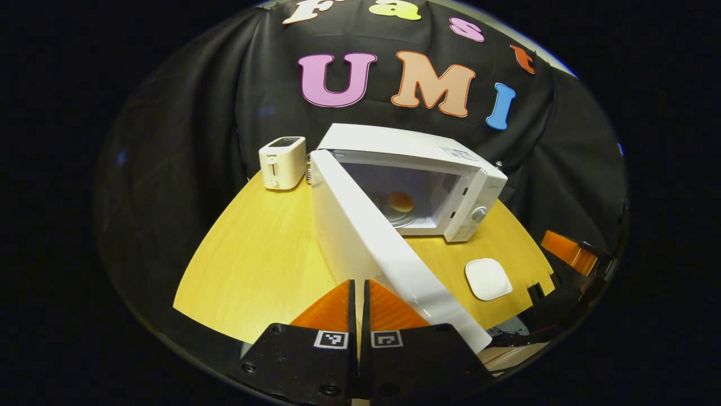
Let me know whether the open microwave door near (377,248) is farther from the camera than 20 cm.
no
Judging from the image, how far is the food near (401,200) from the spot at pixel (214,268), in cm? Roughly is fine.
That's roughly 51 cm.
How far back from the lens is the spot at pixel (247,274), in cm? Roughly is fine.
30 cm.
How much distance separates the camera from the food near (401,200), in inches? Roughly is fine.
Looks like 19 in.
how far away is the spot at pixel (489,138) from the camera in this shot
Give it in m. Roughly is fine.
Looks like 0.63 m.
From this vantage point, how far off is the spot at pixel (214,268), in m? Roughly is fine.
That's 0.28 m.
